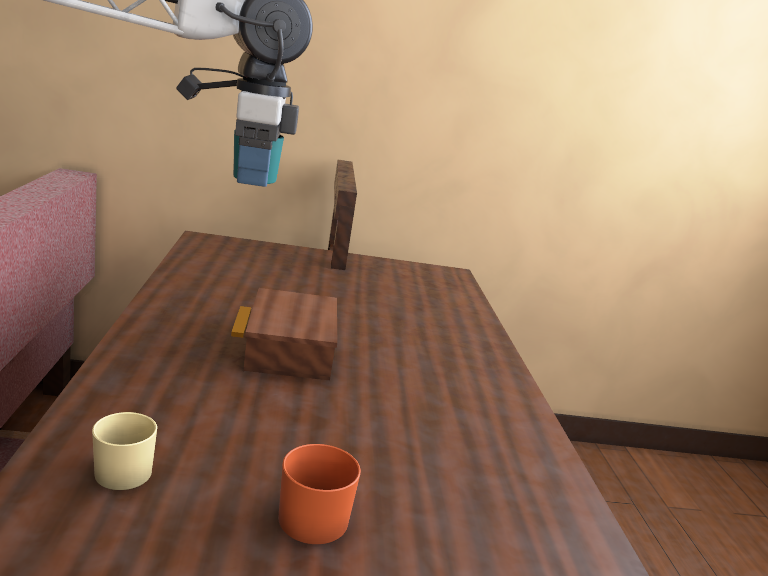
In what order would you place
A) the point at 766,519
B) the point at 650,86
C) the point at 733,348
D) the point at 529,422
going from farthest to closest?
1. the point at 733,348
2. the point at 766,519
3. the point at 650,86
4. the point at 529,422

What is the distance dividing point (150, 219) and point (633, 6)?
1.765 meters

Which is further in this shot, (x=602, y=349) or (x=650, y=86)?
(x=602, y=349)

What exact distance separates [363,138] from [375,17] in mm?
383

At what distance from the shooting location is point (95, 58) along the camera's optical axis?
212.5cm

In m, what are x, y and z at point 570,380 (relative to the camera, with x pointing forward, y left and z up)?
(2.662, -0.742, -0.368)

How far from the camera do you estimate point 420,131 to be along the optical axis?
227.7 centimetres

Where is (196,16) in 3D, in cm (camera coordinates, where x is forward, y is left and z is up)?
(78.0, 21.9, 31.7)

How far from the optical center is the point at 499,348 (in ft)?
5.005

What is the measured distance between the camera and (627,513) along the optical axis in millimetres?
2339

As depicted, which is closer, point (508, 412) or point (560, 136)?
point (508, 412)

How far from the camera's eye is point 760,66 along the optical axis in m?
2.281

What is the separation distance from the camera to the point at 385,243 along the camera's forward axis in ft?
7.900

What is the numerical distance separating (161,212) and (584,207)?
4.905 feet

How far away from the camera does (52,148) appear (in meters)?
2.212

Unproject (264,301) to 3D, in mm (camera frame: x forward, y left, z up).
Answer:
(1347, 240, -27)

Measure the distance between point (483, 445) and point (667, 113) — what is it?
168.2cm

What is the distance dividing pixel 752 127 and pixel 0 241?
2383 millimetres

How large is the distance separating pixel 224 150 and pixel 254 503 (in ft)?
5.227

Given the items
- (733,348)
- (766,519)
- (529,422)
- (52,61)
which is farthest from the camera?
(733,348)

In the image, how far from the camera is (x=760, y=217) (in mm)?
2475

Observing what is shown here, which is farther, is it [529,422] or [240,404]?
[529,422]

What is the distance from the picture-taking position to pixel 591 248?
2.471 m
